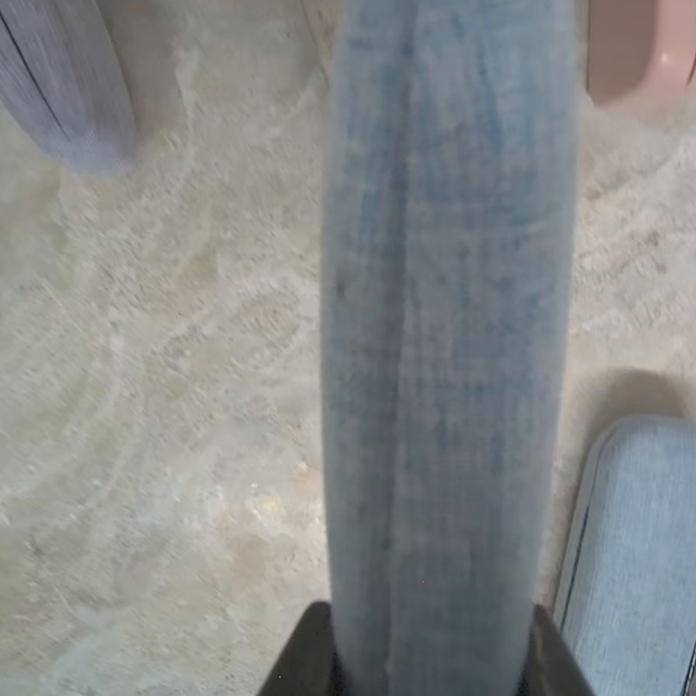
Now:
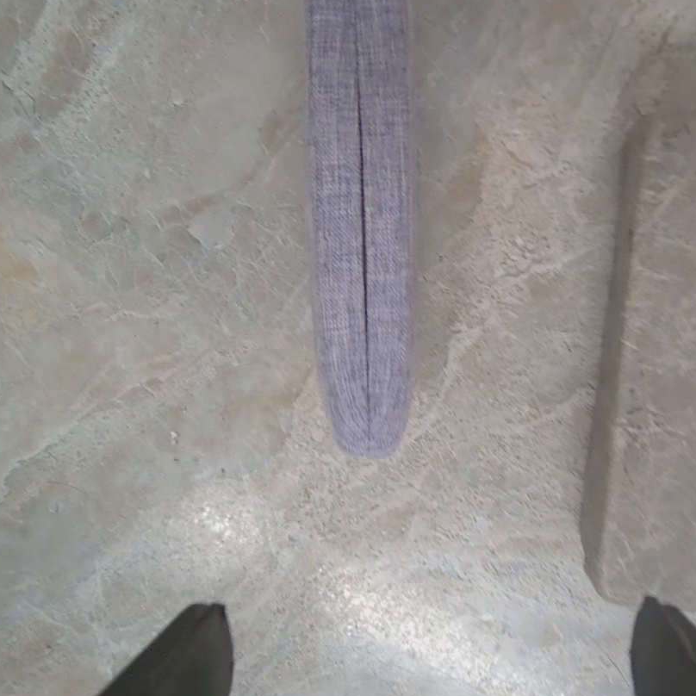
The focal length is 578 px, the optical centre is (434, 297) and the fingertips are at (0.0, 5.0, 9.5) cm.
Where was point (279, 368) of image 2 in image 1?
[28, 165]
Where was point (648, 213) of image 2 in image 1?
out of view
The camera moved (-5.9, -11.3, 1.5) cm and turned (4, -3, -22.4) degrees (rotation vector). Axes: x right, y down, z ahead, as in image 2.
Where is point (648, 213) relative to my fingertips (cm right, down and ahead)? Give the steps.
Same point in image 1: out of view, so can't triangulate
Depth by eye ~ 18.9 cm
Right of the camera = (x - centre x) * depth / focal length = (648 - 434) * 18.9 / 578 = 7.0 cm
Down from the camera = (y - centre y) * depth / focal length = (213 - 297) * 18.9 / 578 = -2.7 cm
From the fingertips = (right, down, depth) - fingertips = (7.0, -2.7, 18.9) - (0.0, 5.0, 9.5) = (7.0, -7.7, 9.4) cm
Between the fingers? no
